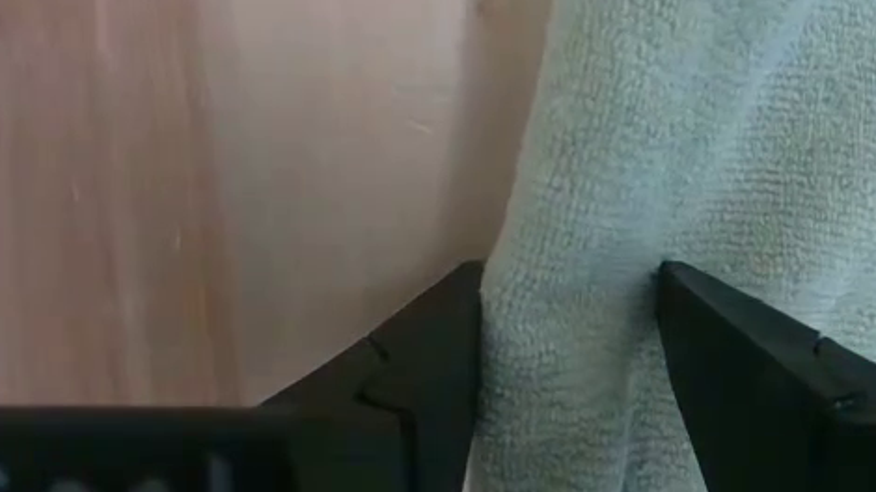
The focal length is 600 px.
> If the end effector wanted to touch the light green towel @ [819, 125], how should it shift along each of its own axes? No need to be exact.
Go 4 cm to the right, 3 cm up and 1 cm forward.
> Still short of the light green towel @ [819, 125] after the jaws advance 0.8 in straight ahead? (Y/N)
N
